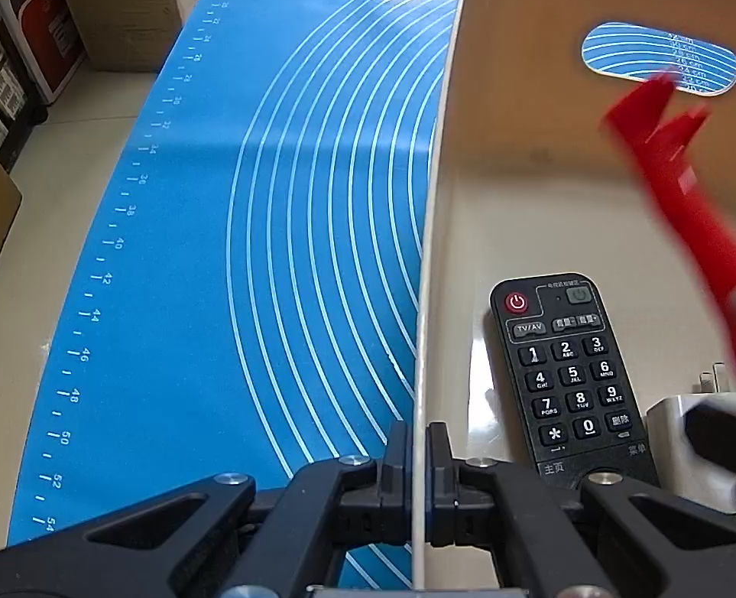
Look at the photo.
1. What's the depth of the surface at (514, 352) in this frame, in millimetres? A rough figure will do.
217 millimeters
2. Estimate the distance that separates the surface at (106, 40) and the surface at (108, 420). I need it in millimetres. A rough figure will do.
959 millimeters
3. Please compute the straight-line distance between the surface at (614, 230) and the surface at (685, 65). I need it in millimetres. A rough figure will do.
177 millimeters
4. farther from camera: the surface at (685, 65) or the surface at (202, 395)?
the surface at (685, 65)
